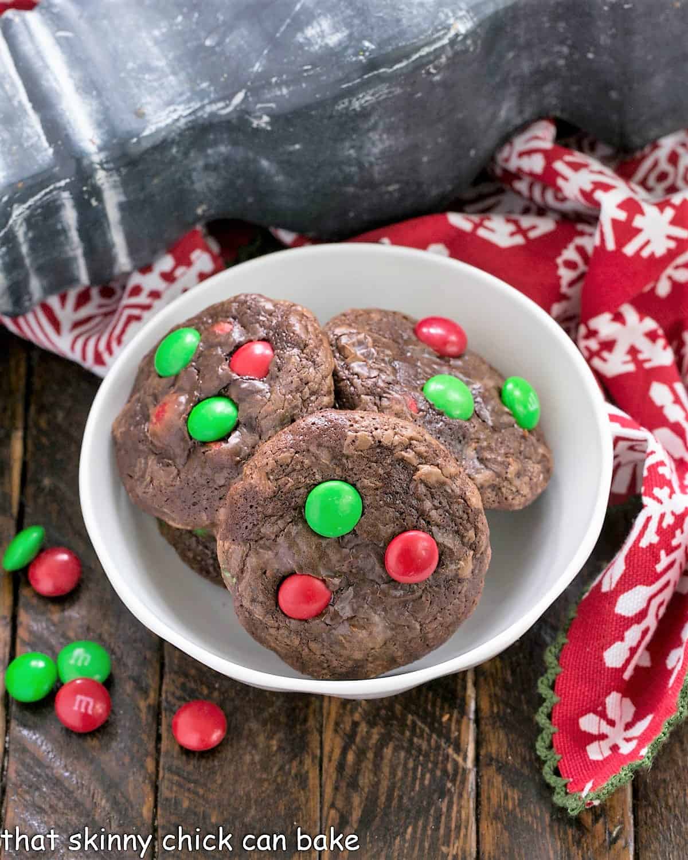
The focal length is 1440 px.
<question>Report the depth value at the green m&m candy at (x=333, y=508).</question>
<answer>~32.4 cm</answer>
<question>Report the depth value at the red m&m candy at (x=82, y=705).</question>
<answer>~36.5 cm</answer>
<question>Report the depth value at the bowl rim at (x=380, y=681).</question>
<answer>~32.5 cm</answer>
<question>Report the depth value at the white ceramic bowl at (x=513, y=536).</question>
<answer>~37.4 cm</answer>
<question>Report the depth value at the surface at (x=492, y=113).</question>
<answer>~39.7 cm</answer>
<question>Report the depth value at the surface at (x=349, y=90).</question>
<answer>~37.5 cm</answer>
